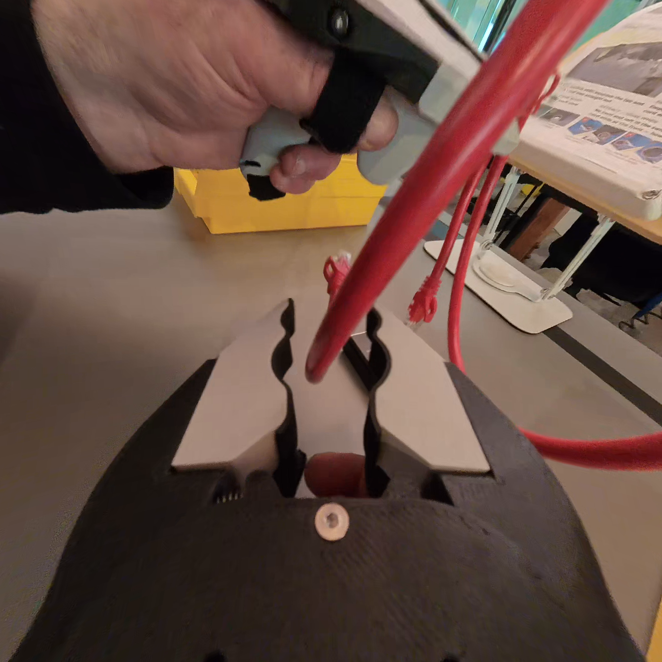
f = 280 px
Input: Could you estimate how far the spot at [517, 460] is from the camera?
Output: I'd estimate 6.4 cm.
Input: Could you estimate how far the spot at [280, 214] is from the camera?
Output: I'd estimate 37.6 cm.
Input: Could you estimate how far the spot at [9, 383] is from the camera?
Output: I'd estimate 18.0 cm.
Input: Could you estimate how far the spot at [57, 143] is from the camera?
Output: I'd estimate 12.8 cm.
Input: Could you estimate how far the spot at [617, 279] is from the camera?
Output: I'd estimate 146.3 cm.
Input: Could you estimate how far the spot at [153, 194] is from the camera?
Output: I'd estimate 17.5 cm.
